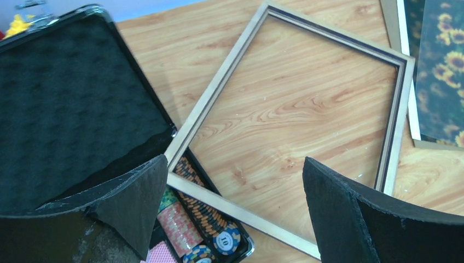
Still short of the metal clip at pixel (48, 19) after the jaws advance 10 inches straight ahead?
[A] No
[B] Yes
[A]
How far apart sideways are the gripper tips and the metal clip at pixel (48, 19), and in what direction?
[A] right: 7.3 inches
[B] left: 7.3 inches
[B]
